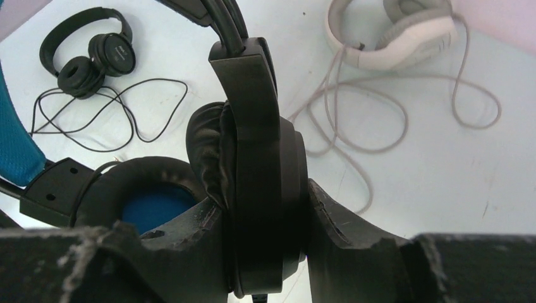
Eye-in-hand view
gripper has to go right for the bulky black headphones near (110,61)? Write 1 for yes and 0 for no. 0
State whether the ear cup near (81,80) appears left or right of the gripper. Left
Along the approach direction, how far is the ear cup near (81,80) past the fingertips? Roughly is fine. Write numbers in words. Eleven inches
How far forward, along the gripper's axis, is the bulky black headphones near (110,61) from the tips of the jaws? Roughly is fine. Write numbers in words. Twelve inches
